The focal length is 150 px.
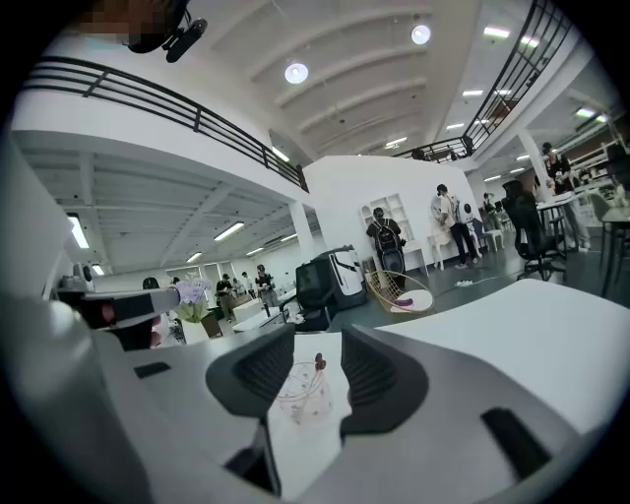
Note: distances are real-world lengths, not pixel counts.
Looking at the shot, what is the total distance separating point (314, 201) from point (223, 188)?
2538 millimetres

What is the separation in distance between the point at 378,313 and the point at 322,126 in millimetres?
7215

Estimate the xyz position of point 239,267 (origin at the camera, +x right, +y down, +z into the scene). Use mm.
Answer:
(-3692, 770, 6630)

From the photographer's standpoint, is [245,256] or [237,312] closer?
[237,312]

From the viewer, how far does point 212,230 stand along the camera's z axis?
3739 millimetres

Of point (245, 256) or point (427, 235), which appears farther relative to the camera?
point (245, 256)

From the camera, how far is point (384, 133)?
6.323 meters

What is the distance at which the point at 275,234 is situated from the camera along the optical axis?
21.082ft

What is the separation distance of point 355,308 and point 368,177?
3.134 meters

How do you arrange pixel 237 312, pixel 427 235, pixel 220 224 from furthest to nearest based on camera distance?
pixel 237 312, pixel 220 224, pixel 427 235

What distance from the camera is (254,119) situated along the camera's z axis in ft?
10.112

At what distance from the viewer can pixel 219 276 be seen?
21.045 feet

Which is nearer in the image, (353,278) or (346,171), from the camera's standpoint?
(353,278)

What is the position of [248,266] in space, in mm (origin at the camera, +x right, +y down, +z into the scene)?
(-3356, 742, 6907)

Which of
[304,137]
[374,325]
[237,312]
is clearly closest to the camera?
[374,325]

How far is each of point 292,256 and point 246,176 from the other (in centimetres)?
555.7

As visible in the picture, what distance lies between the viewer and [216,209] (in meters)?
2.812

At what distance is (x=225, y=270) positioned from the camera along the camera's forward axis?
20.907 ft

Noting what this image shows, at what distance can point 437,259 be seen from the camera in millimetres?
2949

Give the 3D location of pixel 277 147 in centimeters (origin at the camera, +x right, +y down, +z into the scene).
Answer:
(-167.5, -437.6, 540.9)

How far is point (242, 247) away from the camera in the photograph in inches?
251.99

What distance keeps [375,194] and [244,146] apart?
3100mm

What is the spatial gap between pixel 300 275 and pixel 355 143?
8.178 meters
